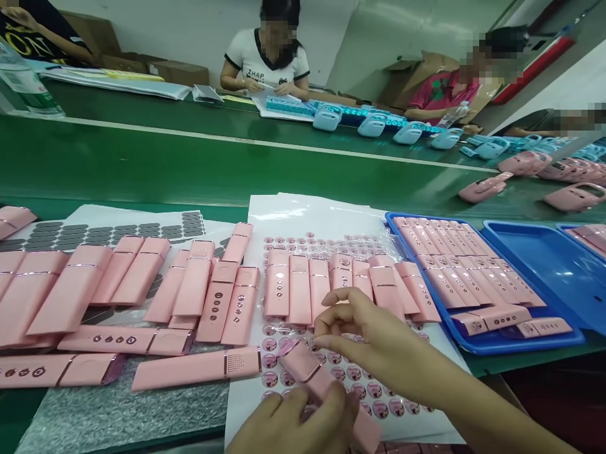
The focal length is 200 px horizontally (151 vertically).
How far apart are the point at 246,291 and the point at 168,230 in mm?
197

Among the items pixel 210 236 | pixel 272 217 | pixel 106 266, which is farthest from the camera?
pixel 272 217

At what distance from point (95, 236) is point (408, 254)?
1.759ft

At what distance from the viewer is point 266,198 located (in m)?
0.432

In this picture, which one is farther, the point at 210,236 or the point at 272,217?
the point at 272,217

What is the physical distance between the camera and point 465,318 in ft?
1.039

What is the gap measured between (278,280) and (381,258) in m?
0.190

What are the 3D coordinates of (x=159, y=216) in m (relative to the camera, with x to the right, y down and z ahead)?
(-0.260, -0.026, 0.325)

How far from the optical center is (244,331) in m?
0.217

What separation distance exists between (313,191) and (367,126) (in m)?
0.942

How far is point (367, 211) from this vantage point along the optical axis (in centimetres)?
48.0

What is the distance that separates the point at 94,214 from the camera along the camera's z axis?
291mm

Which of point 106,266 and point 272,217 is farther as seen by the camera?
point 272,217

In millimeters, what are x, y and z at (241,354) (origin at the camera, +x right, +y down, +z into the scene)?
(-66, 178, 196)

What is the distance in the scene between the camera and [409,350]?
0.151 meters

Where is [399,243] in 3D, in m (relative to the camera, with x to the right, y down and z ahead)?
(0.187, 0.045, 0.410)

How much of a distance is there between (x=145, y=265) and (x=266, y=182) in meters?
1.272

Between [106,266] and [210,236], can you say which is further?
[210,236]

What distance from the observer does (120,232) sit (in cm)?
28.4

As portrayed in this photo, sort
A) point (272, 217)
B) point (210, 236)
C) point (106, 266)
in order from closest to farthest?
1. point (106, 266)
2. point (210, 236)
3. point (272, 217)

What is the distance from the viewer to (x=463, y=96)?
139.7cm

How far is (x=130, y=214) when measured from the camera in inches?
12.21

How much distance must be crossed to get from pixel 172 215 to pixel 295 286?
0.274 metres
